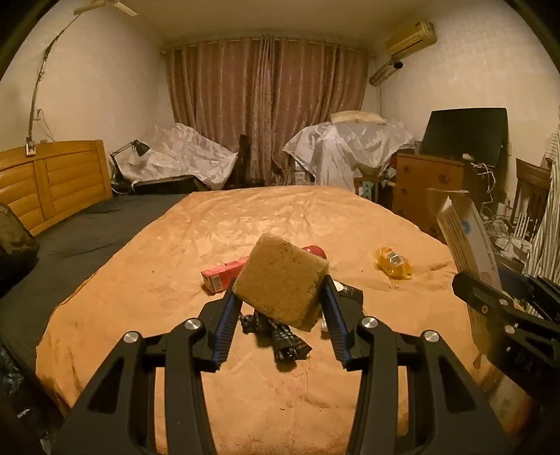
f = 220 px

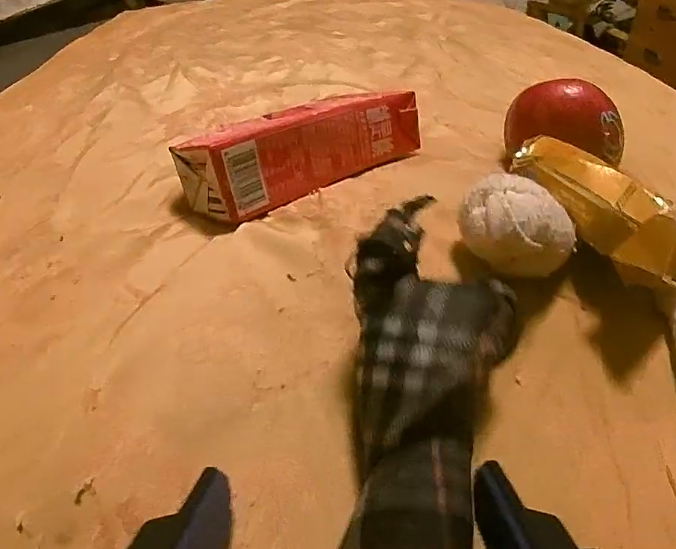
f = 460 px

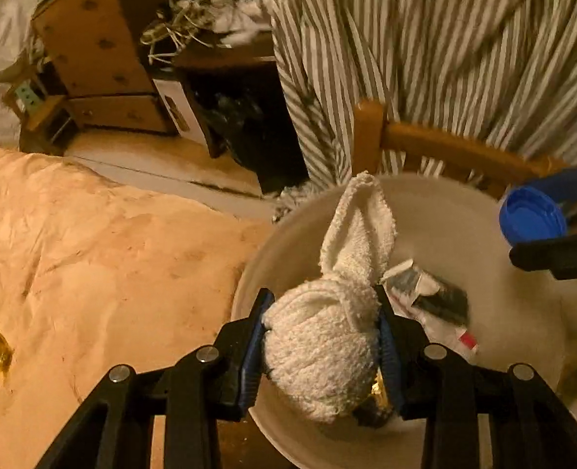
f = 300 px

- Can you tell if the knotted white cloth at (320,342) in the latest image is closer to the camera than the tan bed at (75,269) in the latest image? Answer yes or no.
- Yes
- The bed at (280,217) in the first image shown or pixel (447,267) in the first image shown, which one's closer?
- Pixel (447,267) in the first image shown
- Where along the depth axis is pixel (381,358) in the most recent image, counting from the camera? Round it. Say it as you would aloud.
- Nine centimetres
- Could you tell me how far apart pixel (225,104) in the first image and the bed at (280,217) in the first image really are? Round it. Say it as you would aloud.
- Two hundred fifteen centimetres
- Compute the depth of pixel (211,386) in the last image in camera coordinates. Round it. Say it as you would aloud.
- Seven centimetres
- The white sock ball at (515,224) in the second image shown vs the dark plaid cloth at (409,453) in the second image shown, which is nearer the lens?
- The dark plaid cloth
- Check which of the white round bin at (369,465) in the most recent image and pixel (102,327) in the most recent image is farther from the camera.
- Pixel (102,327) in the most recent image
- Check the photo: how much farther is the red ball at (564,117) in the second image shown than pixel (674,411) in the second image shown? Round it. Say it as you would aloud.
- Eight centimetres
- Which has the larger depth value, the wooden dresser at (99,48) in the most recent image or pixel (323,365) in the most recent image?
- The wooden dresser at (99,48) in the most recent image
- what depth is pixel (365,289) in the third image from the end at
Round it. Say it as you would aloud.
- Forty centimetres
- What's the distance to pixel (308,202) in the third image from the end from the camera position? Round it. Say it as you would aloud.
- One hundred eight centimetres
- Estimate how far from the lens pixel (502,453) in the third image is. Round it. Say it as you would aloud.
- Four centimetres
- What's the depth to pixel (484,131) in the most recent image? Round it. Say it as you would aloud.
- Fifty-three centimetres
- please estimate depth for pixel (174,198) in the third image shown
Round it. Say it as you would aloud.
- Thirty-two centimetres
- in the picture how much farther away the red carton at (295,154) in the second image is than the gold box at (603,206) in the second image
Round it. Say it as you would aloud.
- Five centimetres
